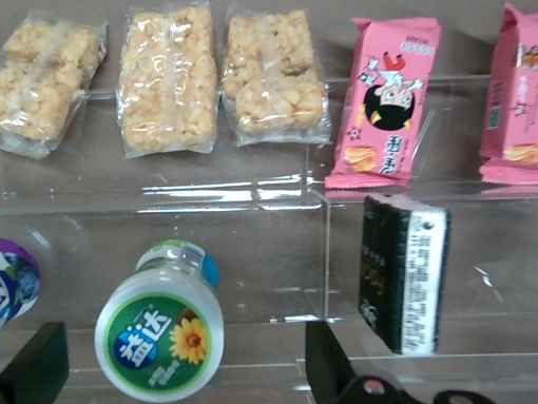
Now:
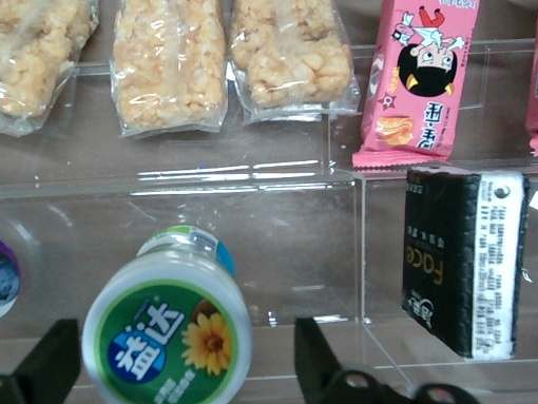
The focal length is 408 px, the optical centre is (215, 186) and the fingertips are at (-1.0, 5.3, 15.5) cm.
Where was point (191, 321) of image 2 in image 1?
[176, 324]
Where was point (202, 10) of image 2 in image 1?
[196, 47]
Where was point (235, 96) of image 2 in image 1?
[226, 122]
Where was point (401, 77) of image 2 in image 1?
[367, 113]
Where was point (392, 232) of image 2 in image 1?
[356, 245]
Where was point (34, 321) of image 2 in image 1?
[50, 315]
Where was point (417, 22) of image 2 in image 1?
[381, 66]
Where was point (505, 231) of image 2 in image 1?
[430, 255]
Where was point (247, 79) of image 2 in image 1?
[235, 110]
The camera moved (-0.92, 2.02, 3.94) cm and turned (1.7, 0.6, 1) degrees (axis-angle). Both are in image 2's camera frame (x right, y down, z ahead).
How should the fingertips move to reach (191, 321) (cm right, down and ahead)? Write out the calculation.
Same point in image 1: (176, 324)
Lens distortion: small
Corrected for the turn = (176, 324) rotated by (-1.7, -0.6, -1) degrees = (174, 338)
Parallax in x = 174 - 191 = -17 px
Pixels from centre = 174 - 215 = -41 px
Depth = (focal length × move right - pixels from centre × move ahead) / parallax = (408 × (-0.92) - (-41) × 3.94) / (-17) = (-375.36 - (-161.54)) / (-17) = -213.82 / (-17) = 12.6 cm
Right of the camera = (x - centre x) × depth / focal length = (191 - 215) × 12.6 / 408 = -0.7 cm
Down from the camera = (y - centre y) × depth / focal length = (321 - 186) × 12.6 / 408 = 4.2 cm
Offset = (right, down, depth) - fingertips = (-0.7, 4.2, 12.6) - (-1.0, 5.3, 15.5) = (0.3, -1.1, -2.9) cm
Would closing now pinch that exact spot? maybe
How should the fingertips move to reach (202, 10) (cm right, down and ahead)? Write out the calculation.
Same point in image 1: (196, 47)
Lens distortion: small
Corrected for the turn = (196, 47) rotated by (-1.7, -0.6, -1) degrees = (190, 61)
Parallax in y = 61 - 10 = 51 px
Pixels from centre = 61 - 186 = -125 px
Depth = (focal length × move down - pixels from centre × move ahead) / parallax = (408 × 2.02 - (-125) × 3.94) / 51 = (824.16 - (-492.5)) / 51 = 1316.66 / 51 = 25.8 cm
Right of the camera = (x - centre x) × depth / focal length = (202 - 215) × 25.8 / 408 = -0.8 cm
Down from the camera = (y - centre y) × depth / focal length = (10 - 186) × 25.8 / 408 = -11.1 cm
Offset = (right, down, depth) - fingertips = (-0.8, -11.1, 25.8) - (-1.0, 5.3, 15.5) = (0.2, -16.4, 10.3) cm
Would closing now pinch that exact spot? no
